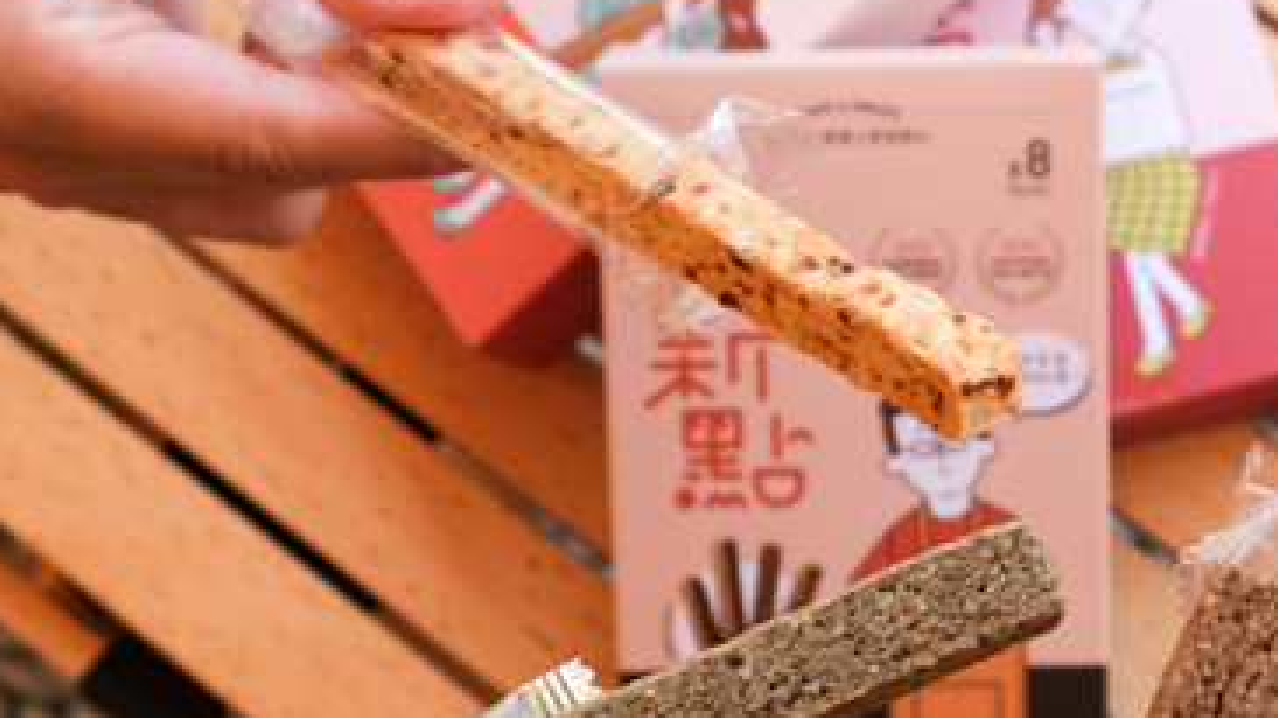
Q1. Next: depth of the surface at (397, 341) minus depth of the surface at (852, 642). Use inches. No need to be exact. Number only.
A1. 6

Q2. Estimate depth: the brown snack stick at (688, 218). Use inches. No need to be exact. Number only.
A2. 14

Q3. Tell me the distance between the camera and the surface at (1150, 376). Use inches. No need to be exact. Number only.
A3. 17

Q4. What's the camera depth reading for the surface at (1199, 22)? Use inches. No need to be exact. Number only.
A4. 18

